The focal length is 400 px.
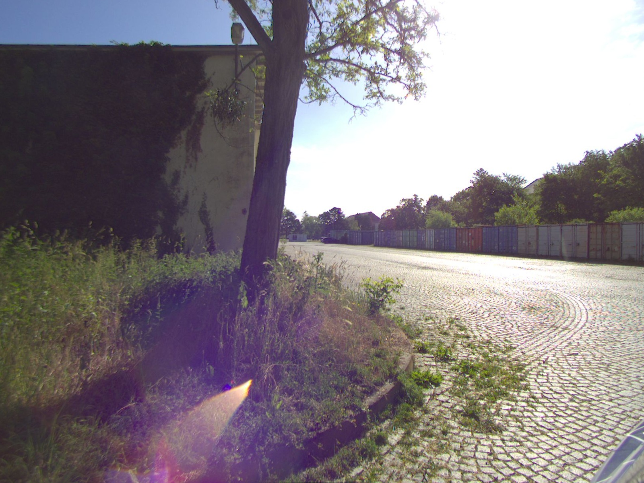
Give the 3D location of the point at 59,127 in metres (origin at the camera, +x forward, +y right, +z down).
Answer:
(8.61, -5.70, -2.38)

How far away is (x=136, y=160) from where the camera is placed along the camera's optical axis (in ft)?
28.9

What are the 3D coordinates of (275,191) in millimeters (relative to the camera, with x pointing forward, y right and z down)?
(4921, -574, -593)

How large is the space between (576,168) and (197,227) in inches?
2330

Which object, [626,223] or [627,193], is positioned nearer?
[626,223]

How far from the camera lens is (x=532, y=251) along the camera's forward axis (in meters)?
34.1

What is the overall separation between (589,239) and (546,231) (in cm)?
402

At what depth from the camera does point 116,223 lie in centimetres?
890

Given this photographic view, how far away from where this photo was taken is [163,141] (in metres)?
9.00

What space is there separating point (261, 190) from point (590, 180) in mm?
60714

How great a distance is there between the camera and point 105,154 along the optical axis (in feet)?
28.2

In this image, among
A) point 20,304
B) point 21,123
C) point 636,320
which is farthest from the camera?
point 21,123

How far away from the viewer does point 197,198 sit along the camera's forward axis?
9349 millimetres

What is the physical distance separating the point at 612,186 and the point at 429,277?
43.0m

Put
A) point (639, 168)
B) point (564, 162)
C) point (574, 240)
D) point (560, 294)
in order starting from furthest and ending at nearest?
1. point (564, 162)
2. point (639, 168)
3. point (574, 240)
4. point (560, 294)

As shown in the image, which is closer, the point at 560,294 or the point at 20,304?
the point at 20,304

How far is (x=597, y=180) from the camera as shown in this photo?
173 feet

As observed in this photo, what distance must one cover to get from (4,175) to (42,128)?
1.23 metres

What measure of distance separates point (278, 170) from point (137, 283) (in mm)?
2149

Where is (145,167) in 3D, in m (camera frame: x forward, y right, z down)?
(8.92, -3.97, -1.61)

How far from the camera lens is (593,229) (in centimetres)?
2833

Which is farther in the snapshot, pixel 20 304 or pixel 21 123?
pixel 21 123

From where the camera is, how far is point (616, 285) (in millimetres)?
12892
